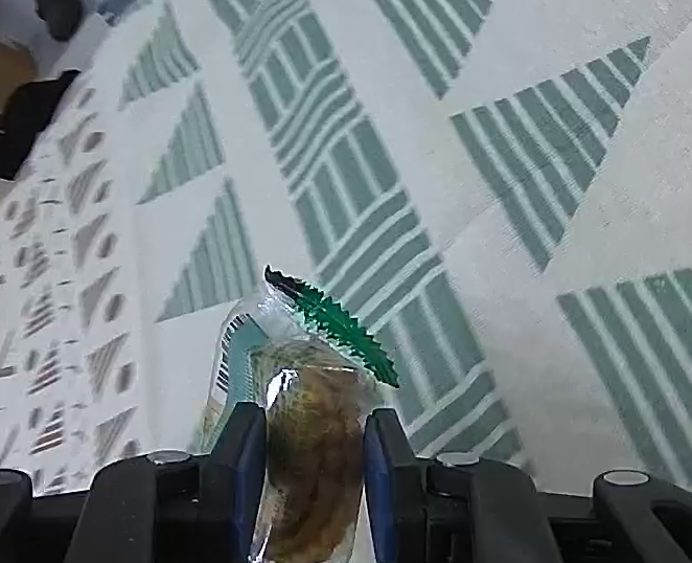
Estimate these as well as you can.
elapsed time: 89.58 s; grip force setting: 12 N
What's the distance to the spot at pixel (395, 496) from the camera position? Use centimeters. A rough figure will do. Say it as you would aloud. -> Ten centimetres
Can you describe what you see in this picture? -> My gripper is holding a brown item in a clear plastic wrapper with a green jagged edge, above a white cloth printed with green and grey-brown geometric patterns.
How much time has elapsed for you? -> 89.58 s
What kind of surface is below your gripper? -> A white cloth with printed geometric patterns
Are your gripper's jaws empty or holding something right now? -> They are holding a wrapped item.
